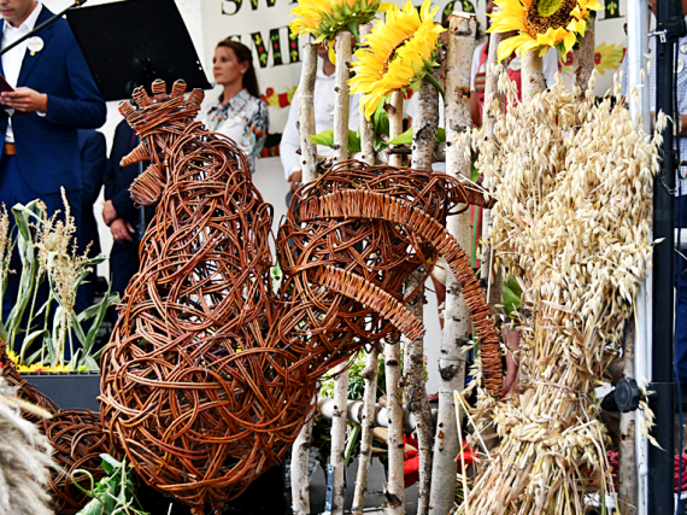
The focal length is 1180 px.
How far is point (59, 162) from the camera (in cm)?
541.6
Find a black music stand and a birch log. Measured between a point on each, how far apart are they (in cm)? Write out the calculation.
Black music stand: at (138, 51), depth: about 410.2 cm
Birch log: at (456, 294), depth: about 296.4 cm
Difference across the image: about 131.8 cm
Depth difference = 410.2 - 296.4 = 113.8 cm
Total distance = sqrt(difference across the image^2 + depth difference^2) = sqrt(131.8^2 + 113.8^2) = 174.1 cm
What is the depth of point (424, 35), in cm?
286.4
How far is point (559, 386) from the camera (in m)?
2.475
